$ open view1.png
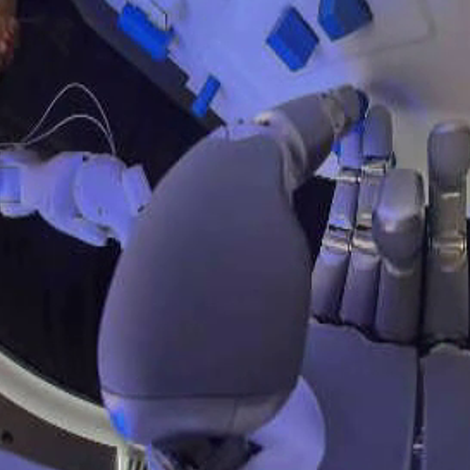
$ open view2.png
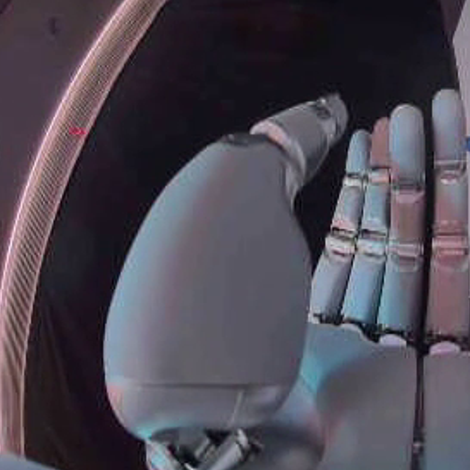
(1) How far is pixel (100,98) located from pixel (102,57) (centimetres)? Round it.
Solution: 24 cm
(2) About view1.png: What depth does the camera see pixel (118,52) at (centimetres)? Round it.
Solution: 53 cm
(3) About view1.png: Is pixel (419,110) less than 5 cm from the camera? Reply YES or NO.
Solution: NO
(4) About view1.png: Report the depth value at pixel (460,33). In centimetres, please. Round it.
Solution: 4 cm
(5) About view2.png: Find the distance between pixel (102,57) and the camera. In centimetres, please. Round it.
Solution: 136 cm
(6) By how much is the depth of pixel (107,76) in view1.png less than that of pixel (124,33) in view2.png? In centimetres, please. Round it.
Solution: 88 cm
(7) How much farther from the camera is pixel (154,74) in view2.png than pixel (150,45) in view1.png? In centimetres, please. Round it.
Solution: 103 cm
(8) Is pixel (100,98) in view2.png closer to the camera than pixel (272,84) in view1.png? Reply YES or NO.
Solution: NO
